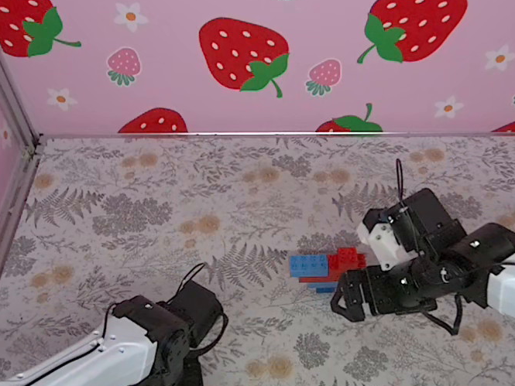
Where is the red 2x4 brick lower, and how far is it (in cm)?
(348, 260), 92.4 cm
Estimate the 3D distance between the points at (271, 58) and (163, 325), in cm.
66.2
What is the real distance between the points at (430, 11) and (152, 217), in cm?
65.8
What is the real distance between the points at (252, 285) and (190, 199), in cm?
23.4
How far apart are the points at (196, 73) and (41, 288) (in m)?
0.51
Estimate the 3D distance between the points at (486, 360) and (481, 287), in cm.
40.2
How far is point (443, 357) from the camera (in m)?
0.92
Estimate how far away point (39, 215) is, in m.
1.10
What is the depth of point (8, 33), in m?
1.06
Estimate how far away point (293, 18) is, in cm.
105.3
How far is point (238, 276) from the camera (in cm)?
101.9
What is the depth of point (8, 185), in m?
1.21
